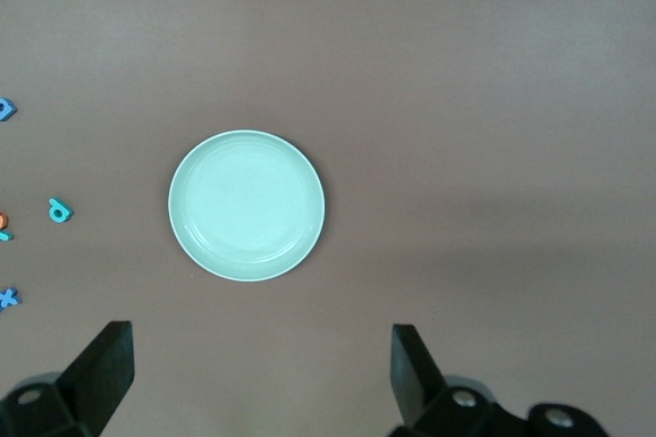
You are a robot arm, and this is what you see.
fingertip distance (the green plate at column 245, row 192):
0.417 metres
